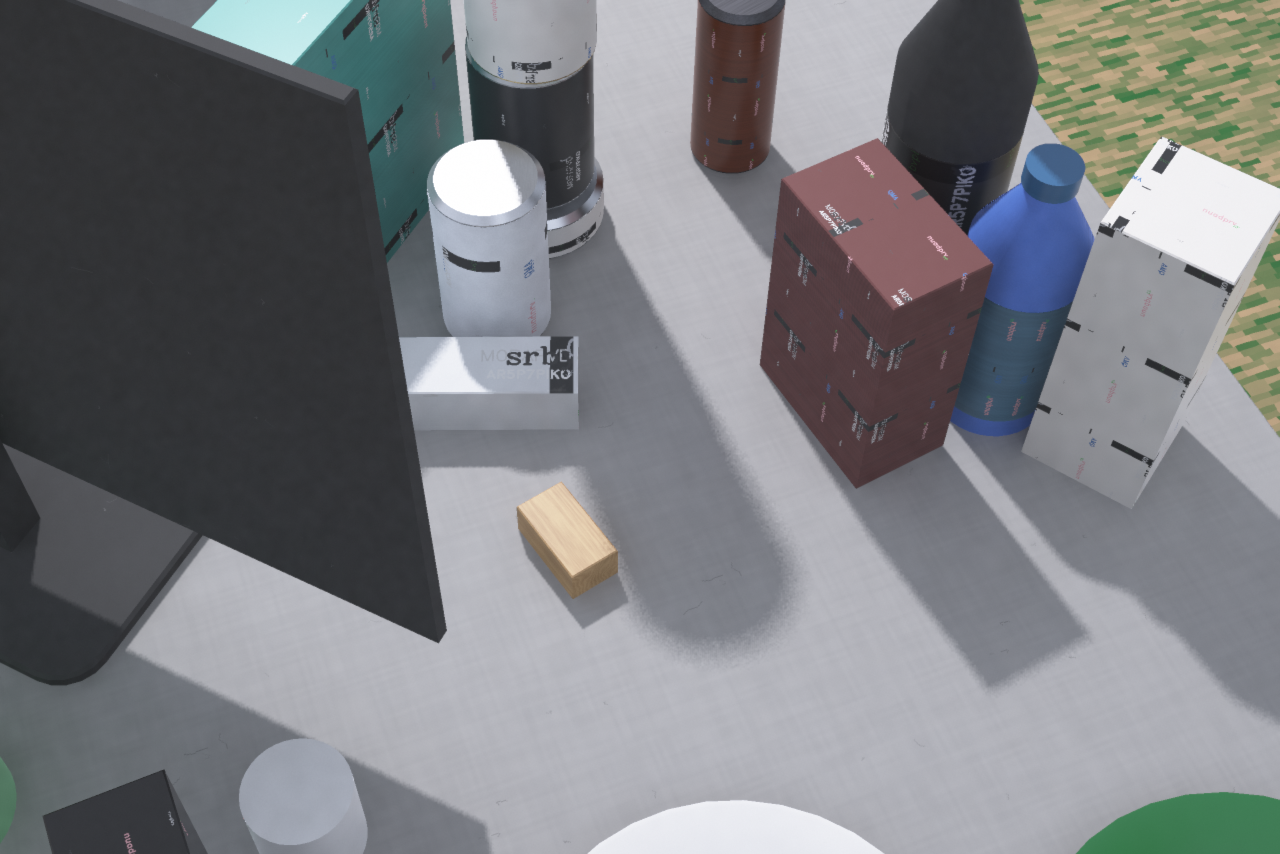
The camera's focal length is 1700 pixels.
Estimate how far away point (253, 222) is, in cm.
61.0
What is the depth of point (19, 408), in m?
0.841
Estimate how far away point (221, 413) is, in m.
0.741
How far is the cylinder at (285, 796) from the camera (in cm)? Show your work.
Physical size ≈ 5.6 cm
Opposite edges: (239, 796), (358, 796)
Size in pixels = 358 - 239 = 119 px
Distance = focal length * physical size / size in pixels = 1700 * 5.6 / 119 = 80.0 cm
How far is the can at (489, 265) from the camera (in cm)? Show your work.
Physical size ≈ 11.7 cm
Opposite edges: (484, 140), (493, 336)
Size in pixels = sqrt((493 - 484)^2 + (336 - 140)^2) = 196 px
Distance = focal length * physical size / size in pixels = 1700 * 11.7 / 196 = 101.5 cm
